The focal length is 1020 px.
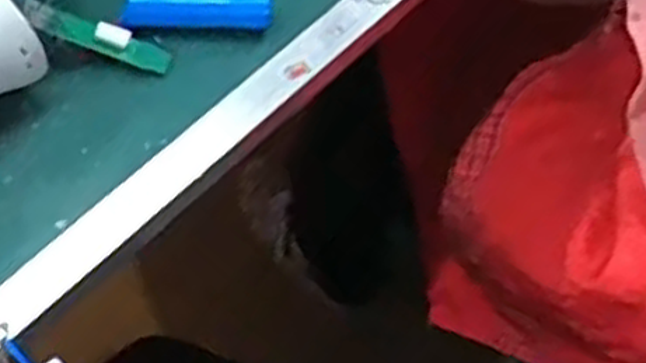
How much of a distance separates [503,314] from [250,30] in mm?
331

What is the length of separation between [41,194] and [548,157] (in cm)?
35.7

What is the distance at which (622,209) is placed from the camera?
0.59 metres

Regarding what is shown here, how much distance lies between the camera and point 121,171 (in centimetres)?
44.6

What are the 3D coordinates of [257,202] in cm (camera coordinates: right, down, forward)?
(-7.9, 2.5, 121.1)

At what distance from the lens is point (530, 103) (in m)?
0.71

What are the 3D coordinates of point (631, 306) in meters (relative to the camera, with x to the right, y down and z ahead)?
(0.161, 0.066, 0.578)

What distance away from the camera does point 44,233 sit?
418 millimetres

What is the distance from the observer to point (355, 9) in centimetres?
49.6

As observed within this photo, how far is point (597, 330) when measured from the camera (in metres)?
0.61

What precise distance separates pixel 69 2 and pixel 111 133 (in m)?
0.07

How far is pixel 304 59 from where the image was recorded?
0.48 metres

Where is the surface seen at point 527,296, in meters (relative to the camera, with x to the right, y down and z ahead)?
(0.121, 0.069, 0.646)

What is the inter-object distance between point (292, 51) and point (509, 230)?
0.719 feet

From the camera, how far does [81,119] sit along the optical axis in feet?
1.49

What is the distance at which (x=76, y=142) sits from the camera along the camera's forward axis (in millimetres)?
447
